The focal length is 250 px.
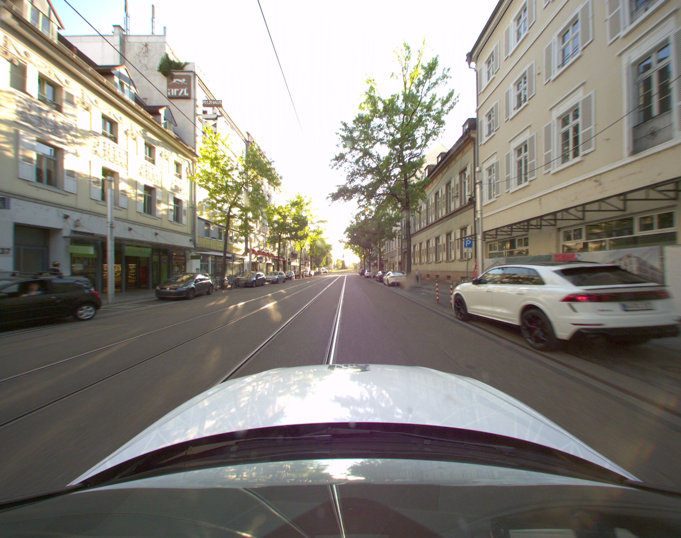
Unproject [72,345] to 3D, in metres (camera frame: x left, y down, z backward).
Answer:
(5.65, 1.59, -5.27)

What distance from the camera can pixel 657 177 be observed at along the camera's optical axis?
24.4 feet

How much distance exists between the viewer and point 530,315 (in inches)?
203

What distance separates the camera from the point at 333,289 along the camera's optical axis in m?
19.7

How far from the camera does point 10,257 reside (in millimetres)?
10474

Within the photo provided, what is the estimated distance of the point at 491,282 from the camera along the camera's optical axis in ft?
21.4

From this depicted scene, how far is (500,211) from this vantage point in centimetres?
1503

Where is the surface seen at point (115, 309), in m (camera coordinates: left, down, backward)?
(9.72, 1.74, -10.80)

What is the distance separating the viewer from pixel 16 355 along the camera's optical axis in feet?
15.3

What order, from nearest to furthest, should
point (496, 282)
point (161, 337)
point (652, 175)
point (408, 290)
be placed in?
1. point (161, 337)
2. point (496, 282)
3. point (652, 175)
4. point (408, 290)

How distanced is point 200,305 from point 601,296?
42.0 ft

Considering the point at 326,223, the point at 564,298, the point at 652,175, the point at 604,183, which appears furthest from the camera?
the point at 326,223

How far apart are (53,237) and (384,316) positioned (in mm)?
16423

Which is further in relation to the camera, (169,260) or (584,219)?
(169,260)

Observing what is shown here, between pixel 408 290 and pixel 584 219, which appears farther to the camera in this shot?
pixel 408 290

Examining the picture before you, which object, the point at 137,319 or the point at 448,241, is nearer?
the point at 137,319

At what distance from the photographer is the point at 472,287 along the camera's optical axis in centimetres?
728

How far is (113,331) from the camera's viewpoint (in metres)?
6.55

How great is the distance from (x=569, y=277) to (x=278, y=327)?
20.7 ft

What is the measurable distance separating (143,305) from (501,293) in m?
14.5

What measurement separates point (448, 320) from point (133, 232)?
1941 centimetres

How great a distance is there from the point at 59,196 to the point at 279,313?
12957 mm

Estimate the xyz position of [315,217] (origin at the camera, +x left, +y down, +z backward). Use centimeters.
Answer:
(624, -1029, -5281)
